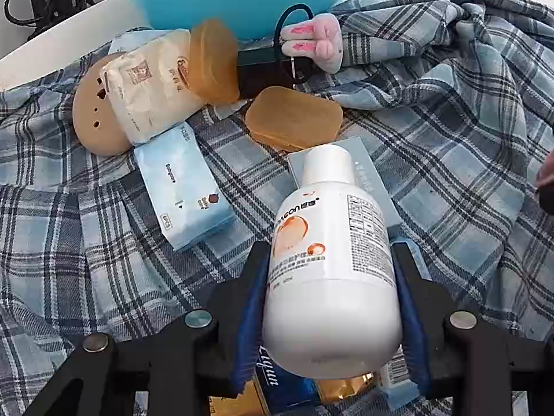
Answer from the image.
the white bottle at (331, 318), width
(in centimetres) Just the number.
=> 3.4
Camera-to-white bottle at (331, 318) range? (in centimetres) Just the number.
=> 7.7
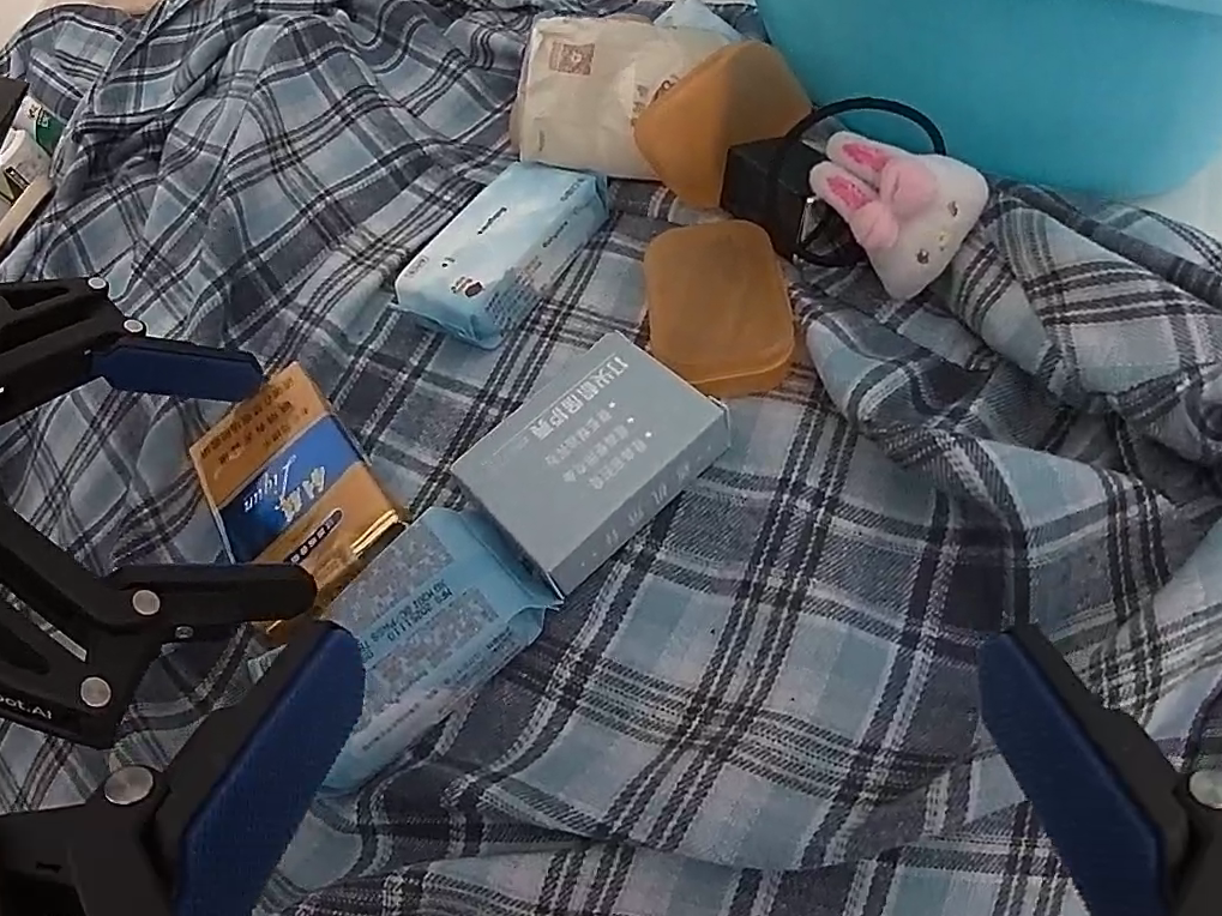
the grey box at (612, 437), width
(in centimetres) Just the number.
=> 6.2
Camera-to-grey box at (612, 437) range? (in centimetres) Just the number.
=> 19.3
